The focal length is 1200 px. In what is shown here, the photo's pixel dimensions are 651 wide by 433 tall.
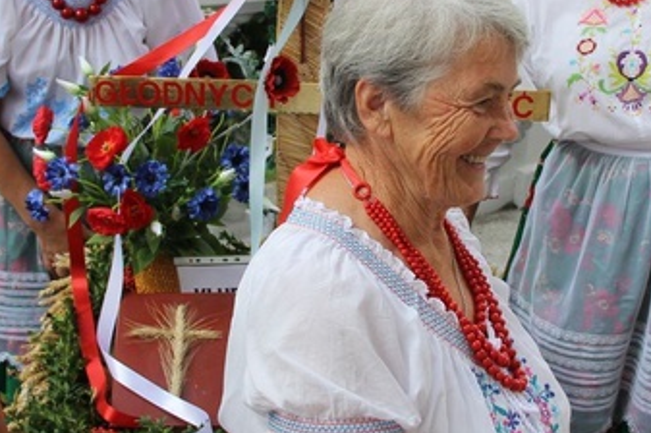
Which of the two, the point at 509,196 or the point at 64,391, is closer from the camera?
the point at 64,391

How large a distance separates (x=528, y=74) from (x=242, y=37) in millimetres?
1914

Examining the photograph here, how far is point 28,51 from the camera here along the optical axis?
9.91ft

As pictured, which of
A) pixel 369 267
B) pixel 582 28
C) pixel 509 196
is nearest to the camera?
pixel 369 267

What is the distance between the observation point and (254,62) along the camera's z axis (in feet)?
10.4

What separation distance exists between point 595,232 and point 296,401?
4.70 ft

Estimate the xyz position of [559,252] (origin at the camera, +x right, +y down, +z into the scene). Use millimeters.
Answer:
(564, 86, 2885)

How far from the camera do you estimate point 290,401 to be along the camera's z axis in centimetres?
154

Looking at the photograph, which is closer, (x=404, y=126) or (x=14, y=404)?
(x=404, y=126)

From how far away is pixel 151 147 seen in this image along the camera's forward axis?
3009 millimetres

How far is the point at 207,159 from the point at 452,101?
1.49m

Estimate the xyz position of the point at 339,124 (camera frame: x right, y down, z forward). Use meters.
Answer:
(0.02, -0.14, 1.77)

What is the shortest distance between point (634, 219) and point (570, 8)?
507 mm

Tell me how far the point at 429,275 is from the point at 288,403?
12.2 inches

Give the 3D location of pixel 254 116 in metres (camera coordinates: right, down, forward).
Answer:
(-0.15, -0.21, 2.53)

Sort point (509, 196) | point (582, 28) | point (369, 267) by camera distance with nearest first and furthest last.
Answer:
1. point (369, 267)
2. point (582, 28)
3. point (509, 196)

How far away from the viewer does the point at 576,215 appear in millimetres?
2840

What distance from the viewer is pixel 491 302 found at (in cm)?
191

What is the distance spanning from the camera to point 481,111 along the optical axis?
168 cm

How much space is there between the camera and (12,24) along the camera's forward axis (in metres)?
2.97

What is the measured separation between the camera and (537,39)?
9.10ft

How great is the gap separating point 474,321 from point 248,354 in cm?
40

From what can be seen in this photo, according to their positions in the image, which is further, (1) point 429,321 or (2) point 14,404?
(2) point 14,404
